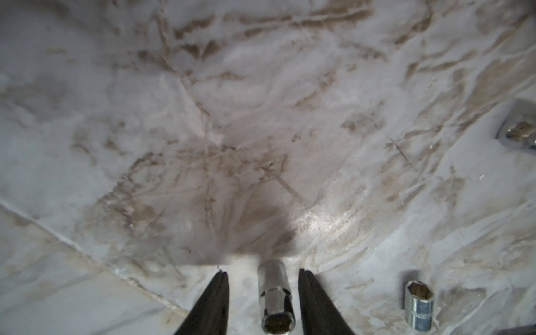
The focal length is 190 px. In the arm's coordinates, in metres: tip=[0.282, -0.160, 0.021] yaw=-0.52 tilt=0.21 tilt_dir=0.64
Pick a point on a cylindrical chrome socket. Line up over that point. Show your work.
Cylindrical chrome socket: pixel (275, 296)
Where the gripper would land: (265, 281)
Offset right in the image ≈ 0.004 m
Offset up in the image ≈ -0.001 m
Image right, in the arm's axes = (cos(yaw), sin(yaw)) = (cos(-0.52), sin(-0.52)) = (0.868, -0.497)
Image up, in the arm's axes = (-sin(yaw), cos(yaw)) = (0.497, 0.868)
Move = offset right · image right + offset up · image up = 0.004 · (0.868, -0.497) + (-0.001) · (0.497, 0.868) = (0.003, -0.003) m
Target = tip + move = (0.282, -0.160) + (0.003, -0.003) = (0.285, -0.163) m
Length of the move = √(0.003² + (-0.003)²) = 0.004 m
Lined up before the move (within 0.02 m)? 0.004 < 0.02, so yes
